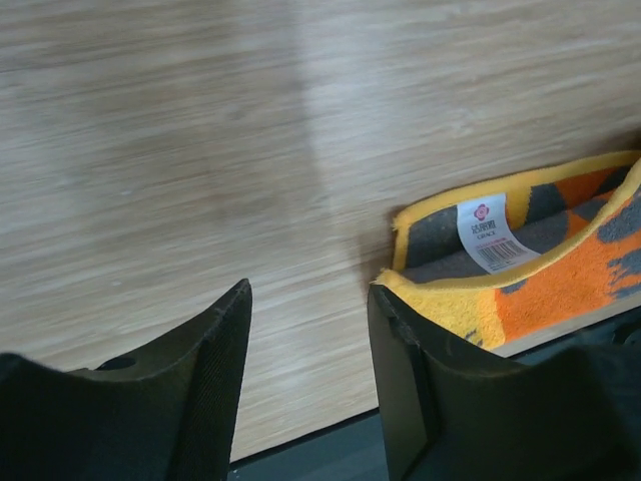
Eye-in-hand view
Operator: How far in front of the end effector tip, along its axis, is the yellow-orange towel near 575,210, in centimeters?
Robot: approximately 7.0 centimeters
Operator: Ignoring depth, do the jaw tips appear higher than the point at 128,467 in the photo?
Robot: yes
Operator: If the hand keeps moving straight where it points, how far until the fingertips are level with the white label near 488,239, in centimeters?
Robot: approximately 5.5 centimeters
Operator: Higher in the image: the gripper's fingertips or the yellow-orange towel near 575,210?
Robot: the yellow-orange towel near 575,210
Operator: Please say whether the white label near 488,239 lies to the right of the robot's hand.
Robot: yes
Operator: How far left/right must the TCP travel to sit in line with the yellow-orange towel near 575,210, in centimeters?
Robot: right 14.6 centimeters
